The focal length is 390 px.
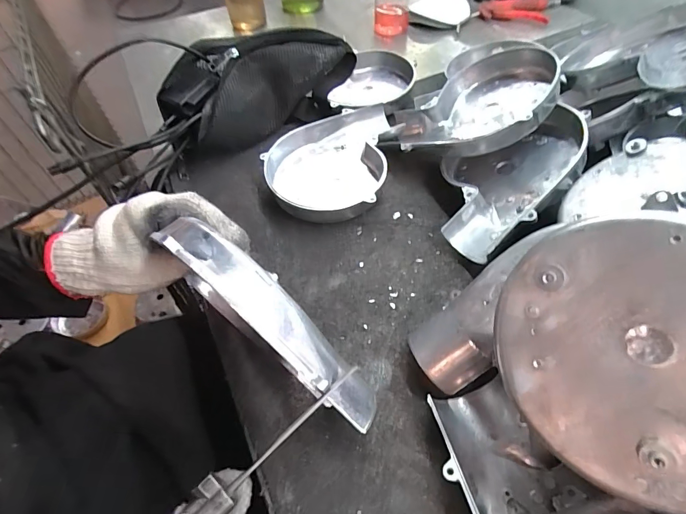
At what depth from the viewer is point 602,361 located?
0.20 meters

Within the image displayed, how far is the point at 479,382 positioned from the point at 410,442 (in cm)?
7.2

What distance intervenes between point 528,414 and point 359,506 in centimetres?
14.1

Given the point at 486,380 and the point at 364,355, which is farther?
the point at 364,355

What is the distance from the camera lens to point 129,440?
366 millimetres

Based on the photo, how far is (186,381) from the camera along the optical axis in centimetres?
44.4

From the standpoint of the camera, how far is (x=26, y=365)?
418 millimetres

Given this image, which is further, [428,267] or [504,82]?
[504,82]

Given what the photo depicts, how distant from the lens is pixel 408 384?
330mm

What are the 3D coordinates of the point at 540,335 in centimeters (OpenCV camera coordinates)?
(10.8, 4.3, 21.3)

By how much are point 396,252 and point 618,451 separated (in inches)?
10.07

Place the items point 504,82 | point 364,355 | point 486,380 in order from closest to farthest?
point 486,380, point 364,355, point 504,82

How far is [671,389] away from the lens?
0.18 m

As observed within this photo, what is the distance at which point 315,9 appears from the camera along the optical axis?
0.82 m

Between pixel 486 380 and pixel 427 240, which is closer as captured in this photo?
pixel 486 380

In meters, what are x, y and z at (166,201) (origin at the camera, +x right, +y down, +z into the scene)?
(-0.131, -0.041, 0.291)

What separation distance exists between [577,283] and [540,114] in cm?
25.6

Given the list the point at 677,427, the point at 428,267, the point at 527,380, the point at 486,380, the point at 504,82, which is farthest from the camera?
the point at 504,82

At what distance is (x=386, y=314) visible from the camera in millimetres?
370

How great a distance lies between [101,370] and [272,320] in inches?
11.21

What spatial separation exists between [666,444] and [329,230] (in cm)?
32.5

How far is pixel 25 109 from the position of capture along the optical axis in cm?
52.4

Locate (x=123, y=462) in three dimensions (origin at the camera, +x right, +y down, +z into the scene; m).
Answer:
(-0.199, 0.186, 0.355)
